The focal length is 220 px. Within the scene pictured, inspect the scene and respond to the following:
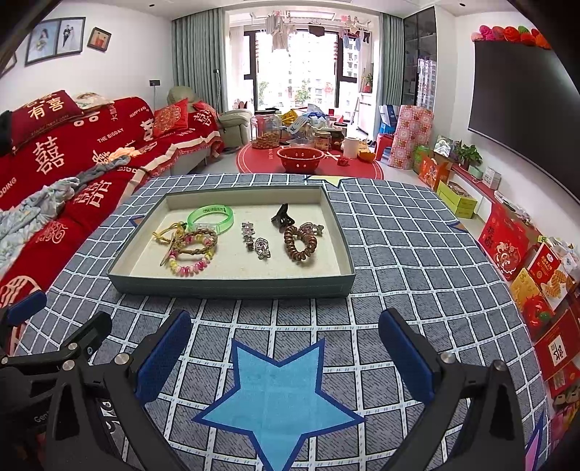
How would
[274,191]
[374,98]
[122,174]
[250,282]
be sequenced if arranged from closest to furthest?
[250,282], [274,191], [122,174], [374,98]

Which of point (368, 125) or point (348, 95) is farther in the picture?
point (348, 95)

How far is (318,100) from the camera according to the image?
381.6 centimetres

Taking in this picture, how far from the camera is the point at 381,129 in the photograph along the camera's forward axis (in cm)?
264.4

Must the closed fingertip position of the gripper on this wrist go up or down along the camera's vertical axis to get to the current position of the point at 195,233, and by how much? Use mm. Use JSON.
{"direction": "up", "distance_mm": 57}

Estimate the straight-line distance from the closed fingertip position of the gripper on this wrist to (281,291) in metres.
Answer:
0.093

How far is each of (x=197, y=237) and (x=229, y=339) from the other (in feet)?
0.530

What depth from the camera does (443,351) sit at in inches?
6.65

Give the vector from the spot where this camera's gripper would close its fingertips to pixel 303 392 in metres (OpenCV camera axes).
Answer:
(0.016, 0.084, 0.027)

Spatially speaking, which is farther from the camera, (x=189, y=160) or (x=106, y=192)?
(x=189, y=160)

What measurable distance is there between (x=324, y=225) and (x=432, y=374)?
0.296m

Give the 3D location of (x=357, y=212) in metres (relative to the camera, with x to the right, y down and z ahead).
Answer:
(0.127, -0.061, 0.369)

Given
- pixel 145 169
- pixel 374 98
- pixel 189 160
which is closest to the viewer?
pixel 145 169

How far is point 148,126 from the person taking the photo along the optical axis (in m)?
1.646

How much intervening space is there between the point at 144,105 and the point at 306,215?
2.392 meters

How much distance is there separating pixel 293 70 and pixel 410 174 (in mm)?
3218

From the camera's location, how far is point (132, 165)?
100.4 centimetres

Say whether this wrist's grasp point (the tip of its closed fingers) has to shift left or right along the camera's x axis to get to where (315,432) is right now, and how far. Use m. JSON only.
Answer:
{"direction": "right", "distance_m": 0.024}

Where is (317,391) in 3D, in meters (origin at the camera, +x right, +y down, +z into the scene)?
(0.028, 0.119, 0.156)

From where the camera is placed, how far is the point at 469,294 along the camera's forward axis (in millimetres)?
220

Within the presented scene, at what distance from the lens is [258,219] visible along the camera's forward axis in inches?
13.66

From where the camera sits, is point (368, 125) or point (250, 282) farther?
point (368, 125)

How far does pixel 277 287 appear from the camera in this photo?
21.7 cm

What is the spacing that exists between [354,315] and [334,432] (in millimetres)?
119

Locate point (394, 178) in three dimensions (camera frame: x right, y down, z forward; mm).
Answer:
(1110, -699, 1966)

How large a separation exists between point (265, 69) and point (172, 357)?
16.141ft

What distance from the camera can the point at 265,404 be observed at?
0.487 ft
